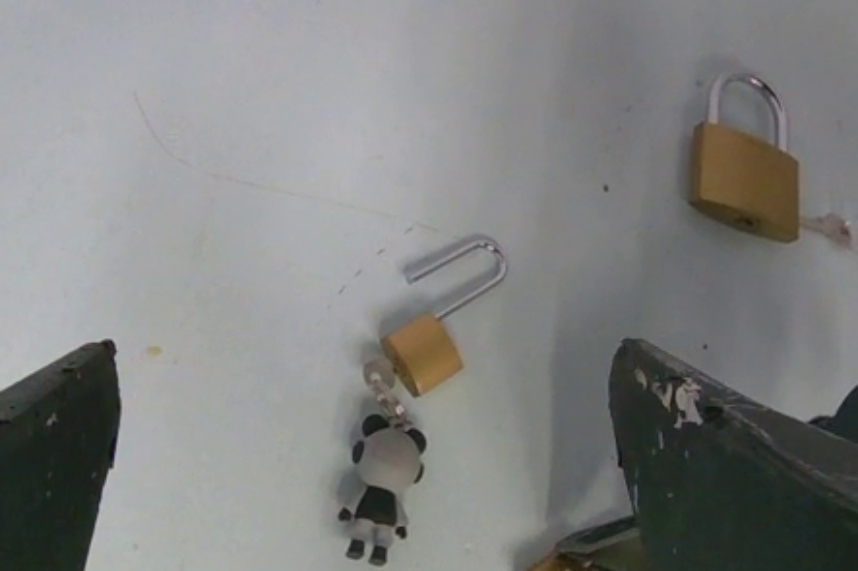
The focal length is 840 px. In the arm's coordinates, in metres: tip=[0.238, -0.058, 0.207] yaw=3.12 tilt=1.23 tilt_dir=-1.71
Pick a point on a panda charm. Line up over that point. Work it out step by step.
Panda charm: pixel (392, 444)
Where the gripper would land: (210, 473)
Gap right in the picture ~ 0.072 m
Gap up in the picture ~ 0.012 m
Picture right, in the arm's axes = (cos(yaw), sin(yaw)) = (cos(3.12), sin(3.12)) = (-1.000, 0.022)
Picture up, in the arm's axes = (-sin(yaw), cos(yaw)) = (-0.022, -1.000)
Move = gap right * picture right + gap up * picture up = 0.072 * (-1.000, 0.022) + 0.012 * (-0.022, -1.000) = (-0.072, -0.010) m
Target = tip + move = (0.238, -0.058) + (-0.072, -0.010) = (0.166, -0.068) m
Length of the move = sqrt((-0.072)**2 + (-0.010)**2) = 0.073 m
Lined up already (within 0.02 m)? 0.073 >= 0.02, so no
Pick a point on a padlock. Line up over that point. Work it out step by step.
Padlock: pixel (744, 171)
Where the gripper would land: (210, 473)
Gap right in the picture ~ 0.277 m
Gap up in the picture ~ 0.165 m
Picture right, in the arm's axes = (cos(yaw), sin(yaw)) = (cos(3.12), sin(3.12)) = (-1.000, 0.022)
Picture up, in the arm's axes = (-sin(yaw), cos(yaw)) = (-0.022, -1.000)
Move = gap right * picture right + gap up * picture up = 0.277 * (-1.000, 0.022) + 0.165 * (-0.022, -1.000) = (-0.281, -0.159) m
Target = tip + move = (0.238, -0.058) + (-0.281, -0.159) = (-0.043, -0.217) m
Length of the move = sqrt((-0.281)**2 + (-0.159)**2) = 0.323 m
Lined up already (within 0.02 m)? 0.323 >= 0.02, so no
